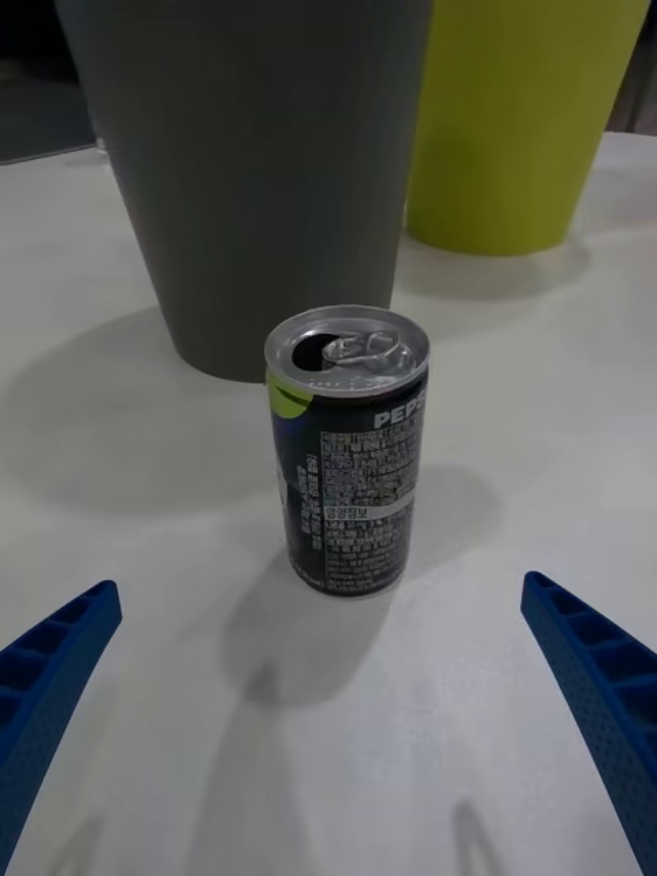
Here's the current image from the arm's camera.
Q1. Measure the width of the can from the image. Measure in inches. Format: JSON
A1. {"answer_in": 1.9}

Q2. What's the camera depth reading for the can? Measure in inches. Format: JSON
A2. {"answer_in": 6.6}

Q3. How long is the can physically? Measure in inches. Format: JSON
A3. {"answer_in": 4.5}

